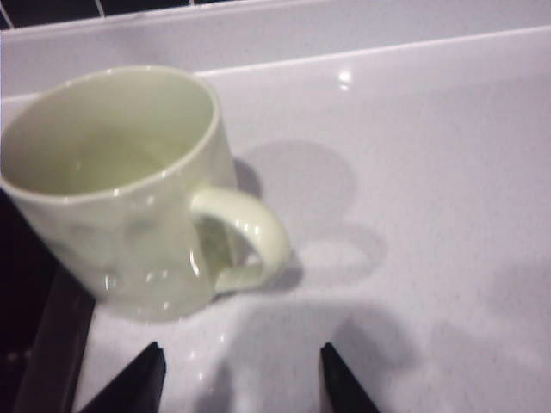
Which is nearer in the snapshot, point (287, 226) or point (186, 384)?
point (186, 384)

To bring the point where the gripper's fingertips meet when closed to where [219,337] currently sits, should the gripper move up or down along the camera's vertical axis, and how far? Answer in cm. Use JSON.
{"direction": "down", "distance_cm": 2.6}

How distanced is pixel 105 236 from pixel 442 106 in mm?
266

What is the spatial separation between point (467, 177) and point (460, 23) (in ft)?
0.647

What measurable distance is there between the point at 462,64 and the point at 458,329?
258 mm

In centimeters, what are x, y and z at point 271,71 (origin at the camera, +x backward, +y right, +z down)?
(-36.4, -0.8, -12.4)

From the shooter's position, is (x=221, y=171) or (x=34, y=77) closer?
(x=221, y=171)

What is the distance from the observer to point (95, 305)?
0.673 feet

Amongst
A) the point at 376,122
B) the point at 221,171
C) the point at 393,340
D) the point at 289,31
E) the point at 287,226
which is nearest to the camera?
the point at 221,171

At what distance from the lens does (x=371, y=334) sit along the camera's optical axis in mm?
183

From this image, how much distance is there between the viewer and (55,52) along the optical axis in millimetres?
339

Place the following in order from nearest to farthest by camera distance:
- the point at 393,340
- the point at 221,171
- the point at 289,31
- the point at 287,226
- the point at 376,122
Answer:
the point at 221,171, the point at 393,340, the point at 287,226, the point at 376,122, the point at 289,31

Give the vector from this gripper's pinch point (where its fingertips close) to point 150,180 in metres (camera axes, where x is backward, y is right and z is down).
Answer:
(-0.036, -0.035, -0.046)

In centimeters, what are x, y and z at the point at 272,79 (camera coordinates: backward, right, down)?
(-35.4, -0.7, -11.4)

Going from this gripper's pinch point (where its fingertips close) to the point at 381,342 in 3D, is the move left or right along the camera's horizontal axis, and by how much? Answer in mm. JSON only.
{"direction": "right", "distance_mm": 55}

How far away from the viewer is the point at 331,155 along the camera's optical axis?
27.6cm

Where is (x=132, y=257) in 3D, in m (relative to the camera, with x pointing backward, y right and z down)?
(-0.150, -0.057, 0.020)

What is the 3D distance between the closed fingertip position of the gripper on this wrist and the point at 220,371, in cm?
9.1

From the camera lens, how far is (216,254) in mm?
173

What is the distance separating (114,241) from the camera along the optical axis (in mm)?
142

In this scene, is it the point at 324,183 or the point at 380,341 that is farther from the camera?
the point at 324,183

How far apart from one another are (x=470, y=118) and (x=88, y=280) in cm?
27.3

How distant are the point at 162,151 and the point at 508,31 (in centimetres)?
35.5

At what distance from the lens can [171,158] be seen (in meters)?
0.213

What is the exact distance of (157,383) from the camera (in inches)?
3.55

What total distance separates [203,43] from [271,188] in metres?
0.174

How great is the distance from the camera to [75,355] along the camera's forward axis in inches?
7.20
